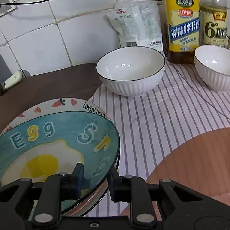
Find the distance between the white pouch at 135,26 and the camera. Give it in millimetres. The depth is 341 millimetres.
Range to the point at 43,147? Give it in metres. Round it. Its depth is about 0.21 metres.
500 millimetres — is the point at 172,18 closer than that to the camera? Yep
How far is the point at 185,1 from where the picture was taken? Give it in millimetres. It's roughly 267 millimetres from the lens.
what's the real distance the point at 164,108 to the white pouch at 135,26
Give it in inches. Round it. About 8 inches.
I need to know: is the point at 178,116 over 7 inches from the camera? Yep
